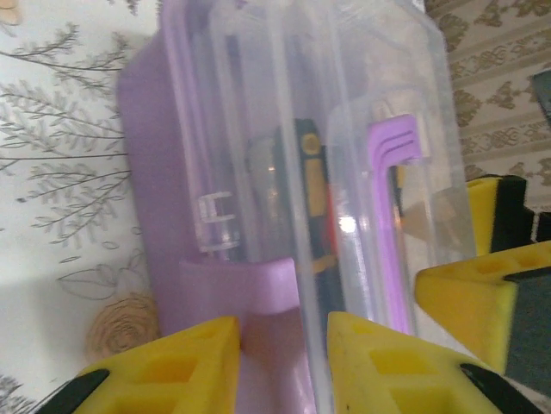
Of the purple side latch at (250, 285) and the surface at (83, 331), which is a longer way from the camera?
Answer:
the surface at (83, 331)
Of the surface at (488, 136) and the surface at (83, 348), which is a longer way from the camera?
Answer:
the surface at (488, 136)
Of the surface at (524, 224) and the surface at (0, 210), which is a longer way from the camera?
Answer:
the surface at (524, 224)
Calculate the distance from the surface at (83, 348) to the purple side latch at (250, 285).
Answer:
10.9 centimetres
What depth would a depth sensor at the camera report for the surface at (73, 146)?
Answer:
16.1 centimetres
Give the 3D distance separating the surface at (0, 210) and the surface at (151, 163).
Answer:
6.3 centimetres
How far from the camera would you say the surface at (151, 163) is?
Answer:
15.3 centimetres
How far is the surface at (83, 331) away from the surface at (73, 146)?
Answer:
8.8 centimetres
